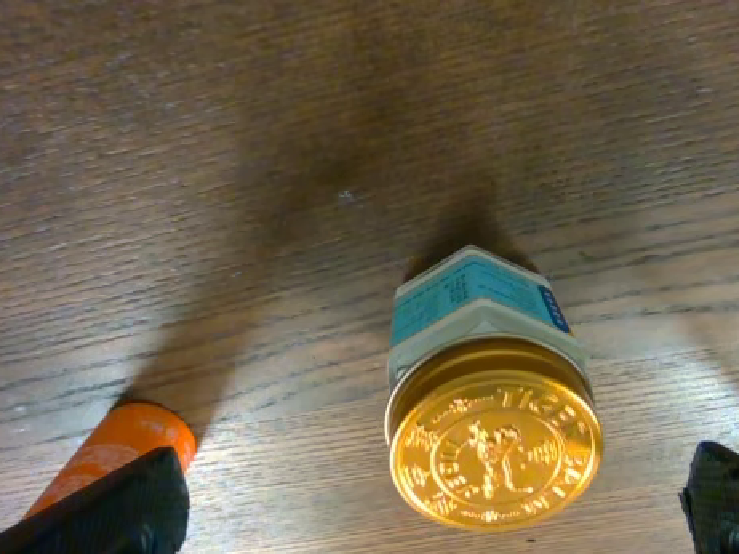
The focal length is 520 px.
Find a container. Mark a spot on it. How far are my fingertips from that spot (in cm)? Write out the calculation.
Where the fingertips would meet: at (437, 473), depth ~ 9.5 cm
Container: at (495, 439), depth ~ 9.1 cm
Ahead = object depth - fingertip depth = 9.1 - 9.5 = -0.4 cm
Right of the fingertips ~ 1.0 cm
Down from the fingertips ~ -0.7 cm
Straight-line distance = sqrt(ahead**2 + right**2 + down**2) = sqrt((-0.4)**2 + 1.0**2 + (-0.7)**2) = 1.3 cm
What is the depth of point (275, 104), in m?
0.116
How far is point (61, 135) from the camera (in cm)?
11.8
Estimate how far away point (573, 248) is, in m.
0.133
